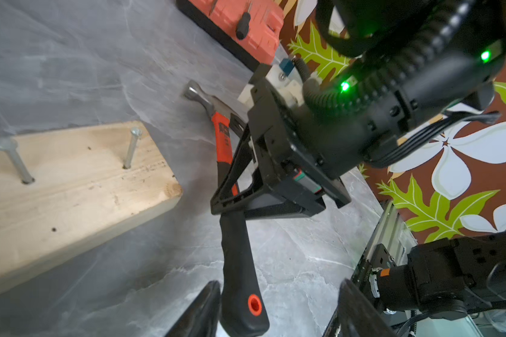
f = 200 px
how far in front of the tool tip is the wooden block near column 88, row 199, along the approach
Use cm. Number only.
Answer: 6.0
For the gripper to line up with the wooden block near column 88, row 199, what vertical move in the tool frame is needed? Use cm. Number only. Positive means up.
Answer: 1.0
In this picture, the wooden block near column 88, row 199 is left of the gripper or right?
Answer: left
Is the fingertip distance to the nail near column 136, row 133 shorter than 30 cm? Answer yes or no.
Answer: Yes.
